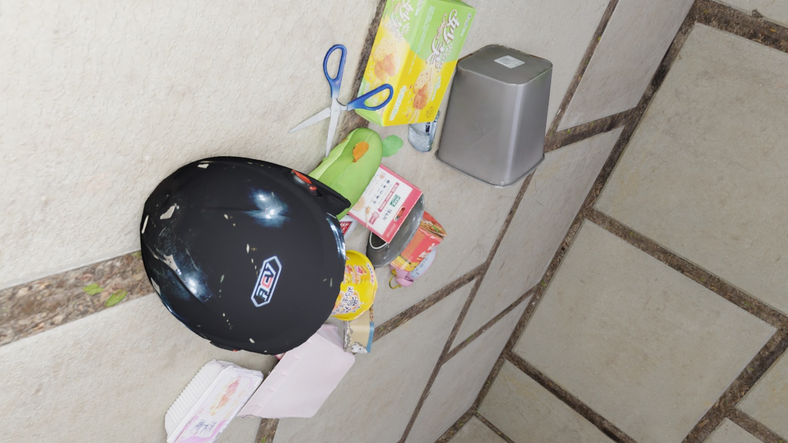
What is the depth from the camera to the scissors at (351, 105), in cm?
84.0
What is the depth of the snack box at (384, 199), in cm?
104.6
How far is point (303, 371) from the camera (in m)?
1.12
